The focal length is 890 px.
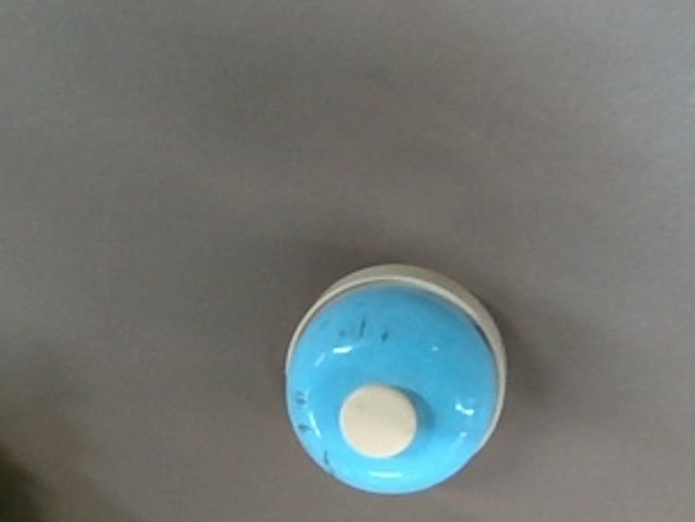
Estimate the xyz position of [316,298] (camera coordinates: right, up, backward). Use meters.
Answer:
(-0.009, -0.011, -0.268)

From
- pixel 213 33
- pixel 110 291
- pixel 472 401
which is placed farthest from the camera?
pixel 110 291

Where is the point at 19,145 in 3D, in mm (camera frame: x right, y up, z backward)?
(-98, 34, -278)

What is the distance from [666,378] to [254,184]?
0.13 meters

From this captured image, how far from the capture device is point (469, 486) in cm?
27.0

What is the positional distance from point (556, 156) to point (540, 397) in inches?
2.80

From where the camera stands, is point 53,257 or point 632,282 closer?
point 632,282

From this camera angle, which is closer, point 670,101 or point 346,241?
point 670,101

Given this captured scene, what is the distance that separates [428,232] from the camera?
25.6 centimetres

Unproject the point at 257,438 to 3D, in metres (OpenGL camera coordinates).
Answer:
(-0.028, -0.056, -0.282)

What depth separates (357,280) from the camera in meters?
0.26

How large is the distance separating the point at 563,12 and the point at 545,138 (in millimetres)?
34

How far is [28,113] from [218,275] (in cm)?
7.4

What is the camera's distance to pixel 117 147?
0.890 feet

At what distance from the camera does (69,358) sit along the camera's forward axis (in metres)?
0.29

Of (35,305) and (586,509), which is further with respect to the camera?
(35,305)

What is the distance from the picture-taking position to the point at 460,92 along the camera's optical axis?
0.807ft

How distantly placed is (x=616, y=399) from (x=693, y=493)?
3.8 cm

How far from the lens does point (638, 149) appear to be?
23.8cm

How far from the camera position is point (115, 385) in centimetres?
28.8

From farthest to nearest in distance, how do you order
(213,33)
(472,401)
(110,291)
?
(110,291) → (213,33) → (472,401)

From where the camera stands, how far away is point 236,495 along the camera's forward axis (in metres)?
0.29

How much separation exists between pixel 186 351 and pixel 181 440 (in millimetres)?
30
